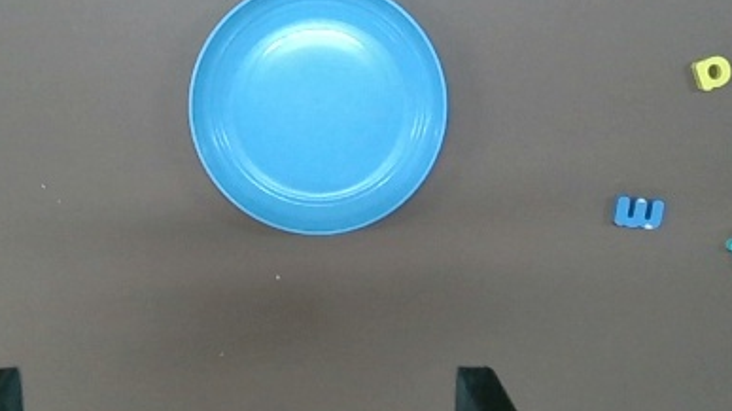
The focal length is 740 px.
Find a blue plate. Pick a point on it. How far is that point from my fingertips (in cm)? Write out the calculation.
Where the fingertips would meet: at (241, 384), depth: about 16.4 cm
Blue plate: at (318, 108), depth: about 58.1 cm
Forward = object depth - fingertip depth = 58.1 - 16.4 = 41.7 cm
Right of the fingertips: about 3.5 cm
Down from the fingertips: about -6.1 cm
Total distance = sqrt(forward^2 + right^2 + down^2) = sqrt(41.7^2 + 3.5^2 + (-6.1)^2) = 42.3 cm
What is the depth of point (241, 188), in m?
0.576
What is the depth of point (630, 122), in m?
0.578
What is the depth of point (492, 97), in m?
0.581
